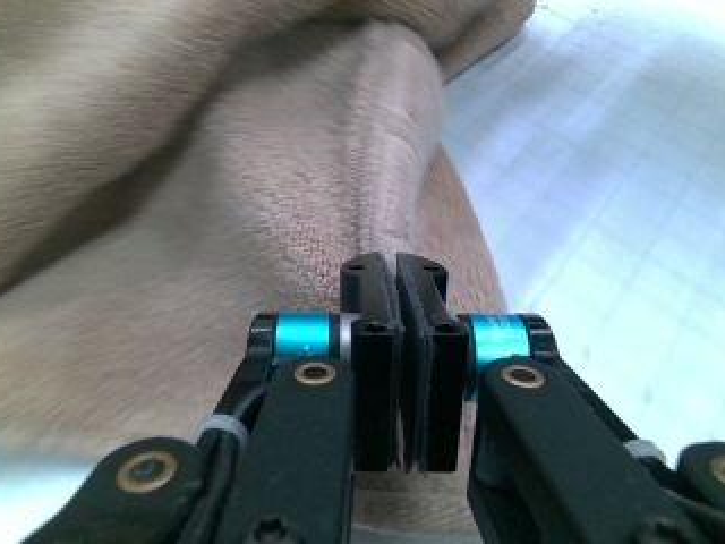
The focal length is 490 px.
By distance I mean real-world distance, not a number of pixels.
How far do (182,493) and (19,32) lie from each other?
163 millimetres

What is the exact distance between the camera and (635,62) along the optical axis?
11.16 inches

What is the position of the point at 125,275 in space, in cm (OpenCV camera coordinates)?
(-8.6, 0.1, 17.5)

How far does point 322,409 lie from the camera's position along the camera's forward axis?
64 millimetres

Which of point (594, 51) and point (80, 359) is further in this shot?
point (594, 51)

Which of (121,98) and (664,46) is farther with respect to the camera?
(664,46)

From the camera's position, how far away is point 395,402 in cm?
8.5

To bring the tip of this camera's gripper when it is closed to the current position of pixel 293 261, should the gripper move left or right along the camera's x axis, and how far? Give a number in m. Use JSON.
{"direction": "left", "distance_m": 0.028}

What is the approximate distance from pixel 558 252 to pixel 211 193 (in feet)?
0.458

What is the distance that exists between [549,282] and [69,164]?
17.8 cm

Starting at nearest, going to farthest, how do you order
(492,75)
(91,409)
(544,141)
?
(91,409) → (544,141) → (492,75)

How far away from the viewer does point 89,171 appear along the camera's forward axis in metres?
0.161

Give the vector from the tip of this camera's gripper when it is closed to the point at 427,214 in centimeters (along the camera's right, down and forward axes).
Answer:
(1.9, -2.9, 7.2)

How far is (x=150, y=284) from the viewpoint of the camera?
173 millimetres

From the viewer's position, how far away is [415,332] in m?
0.084

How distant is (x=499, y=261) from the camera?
0.652ft

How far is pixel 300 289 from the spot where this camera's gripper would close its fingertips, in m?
0.054

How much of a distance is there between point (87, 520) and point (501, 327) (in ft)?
0.213

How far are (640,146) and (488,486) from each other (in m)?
0.226

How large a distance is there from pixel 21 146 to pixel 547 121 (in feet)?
0.739

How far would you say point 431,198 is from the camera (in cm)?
19.2

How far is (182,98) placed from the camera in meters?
0.171

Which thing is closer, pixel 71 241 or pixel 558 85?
pixel 71 241

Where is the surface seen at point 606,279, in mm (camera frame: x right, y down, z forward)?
(97, 3, 199)

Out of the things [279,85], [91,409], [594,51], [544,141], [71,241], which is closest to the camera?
[91,409]

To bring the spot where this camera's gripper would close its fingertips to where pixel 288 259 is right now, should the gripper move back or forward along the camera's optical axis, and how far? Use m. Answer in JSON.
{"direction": "forward", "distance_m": 0.049}

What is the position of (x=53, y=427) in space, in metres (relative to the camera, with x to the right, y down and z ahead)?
(-0.089, 0.045, 0.137)
